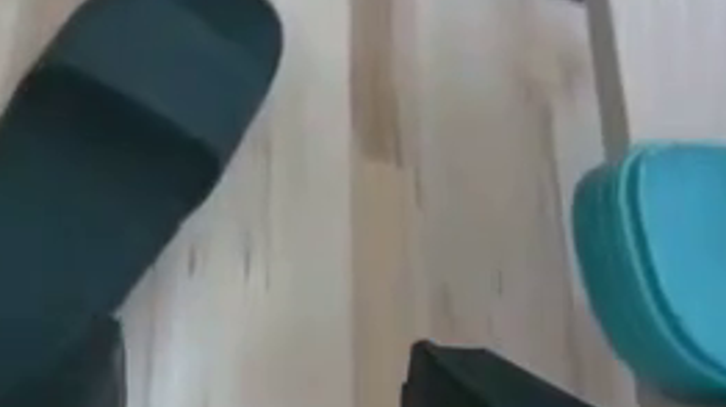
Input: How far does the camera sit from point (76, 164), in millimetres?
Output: 350 mm.
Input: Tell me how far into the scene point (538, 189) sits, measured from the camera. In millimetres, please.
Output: The camera is 523 mm from point (538, 189).
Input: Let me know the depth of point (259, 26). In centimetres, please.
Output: Around 42.9 cm.
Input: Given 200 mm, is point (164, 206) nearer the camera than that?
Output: no
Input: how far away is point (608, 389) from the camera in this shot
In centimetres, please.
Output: I'd say 49.8 cm.
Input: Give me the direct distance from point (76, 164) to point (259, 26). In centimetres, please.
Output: The distance is about 12.3 cm.
